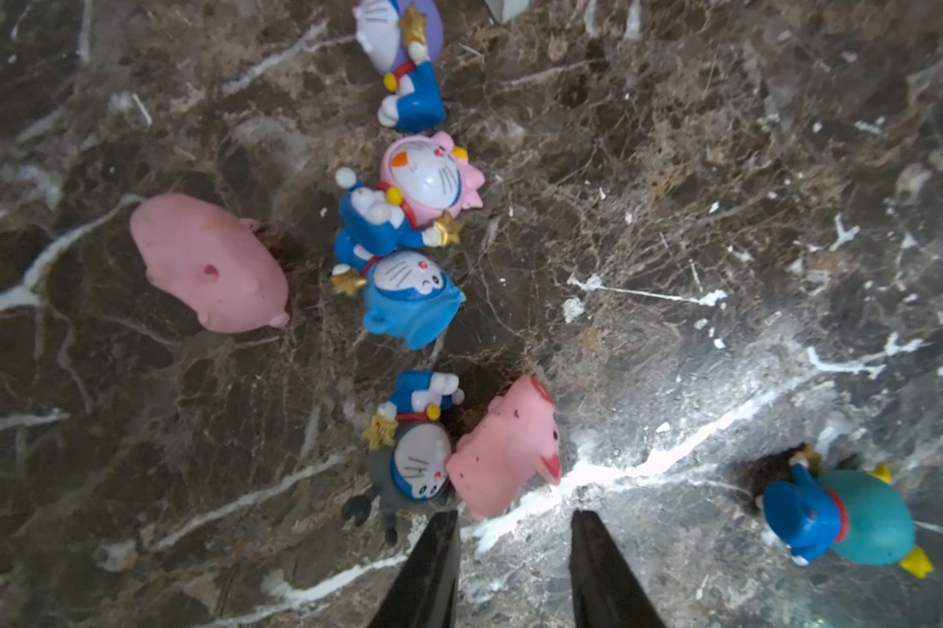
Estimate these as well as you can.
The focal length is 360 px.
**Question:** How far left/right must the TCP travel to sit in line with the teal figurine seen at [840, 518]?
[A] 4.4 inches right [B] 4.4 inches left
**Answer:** A

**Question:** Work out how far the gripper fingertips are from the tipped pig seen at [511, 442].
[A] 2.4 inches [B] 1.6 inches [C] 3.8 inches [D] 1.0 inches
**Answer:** D

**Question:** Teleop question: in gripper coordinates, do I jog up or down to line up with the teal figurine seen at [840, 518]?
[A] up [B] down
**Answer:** B

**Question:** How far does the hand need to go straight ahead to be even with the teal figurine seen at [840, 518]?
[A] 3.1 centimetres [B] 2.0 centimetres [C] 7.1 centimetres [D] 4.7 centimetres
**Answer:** B

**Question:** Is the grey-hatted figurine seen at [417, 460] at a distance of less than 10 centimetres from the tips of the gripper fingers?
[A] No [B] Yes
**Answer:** B

